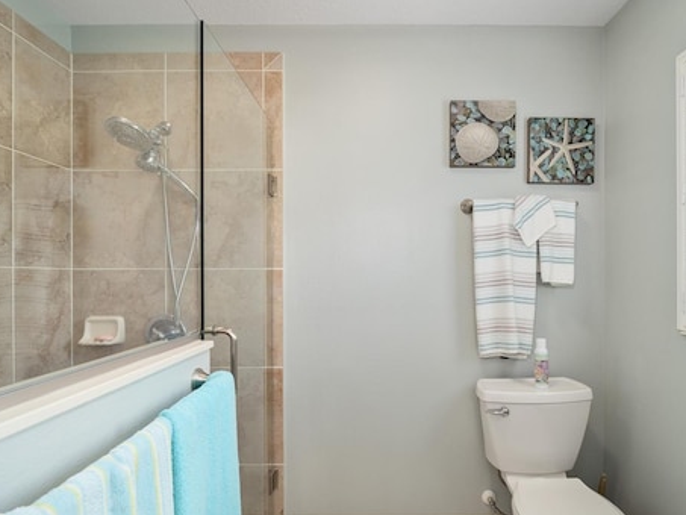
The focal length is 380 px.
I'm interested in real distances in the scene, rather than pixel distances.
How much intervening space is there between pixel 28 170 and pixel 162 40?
0.54 meters

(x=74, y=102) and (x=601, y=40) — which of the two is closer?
(x=74, y=102)

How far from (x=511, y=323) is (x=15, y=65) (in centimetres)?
166

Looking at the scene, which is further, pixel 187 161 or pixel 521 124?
pixel 521 124

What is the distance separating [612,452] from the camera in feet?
4.79

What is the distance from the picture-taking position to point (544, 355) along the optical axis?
1.45 metres

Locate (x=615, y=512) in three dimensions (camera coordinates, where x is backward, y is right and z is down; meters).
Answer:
(-1.08, 0.87, 0.81)

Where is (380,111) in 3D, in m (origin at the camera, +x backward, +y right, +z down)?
(-1.72, 0.18, -0.63)

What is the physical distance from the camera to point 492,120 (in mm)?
1645

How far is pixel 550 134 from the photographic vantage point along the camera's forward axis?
1618 millimetres

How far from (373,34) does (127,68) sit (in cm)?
108

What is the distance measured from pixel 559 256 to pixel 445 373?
2.29 feet

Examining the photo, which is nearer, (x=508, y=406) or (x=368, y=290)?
(x=508, y=406)

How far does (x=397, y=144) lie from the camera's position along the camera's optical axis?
1.70 metres

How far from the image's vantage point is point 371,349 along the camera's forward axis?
1.66 metres

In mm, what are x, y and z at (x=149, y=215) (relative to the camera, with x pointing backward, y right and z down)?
(-1069, -499, -103)

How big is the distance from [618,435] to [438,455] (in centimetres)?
75

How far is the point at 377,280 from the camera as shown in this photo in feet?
5.51

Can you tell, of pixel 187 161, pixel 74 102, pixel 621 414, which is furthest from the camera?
pixel 621 414

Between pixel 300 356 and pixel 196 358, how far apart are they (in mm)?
697

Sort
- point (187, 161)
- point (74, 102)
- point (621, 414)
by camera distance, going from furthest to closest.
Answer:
point (621, 414) → point (187, 161) → point (74, 102)

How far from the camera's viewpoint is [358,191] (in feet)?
5.60

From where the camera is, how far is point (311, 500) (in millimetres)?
1630
